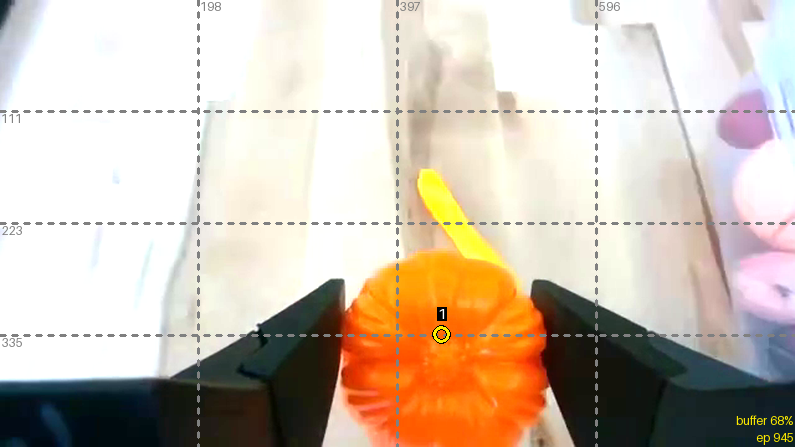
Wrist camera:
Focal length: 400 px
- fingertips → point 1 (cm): 2
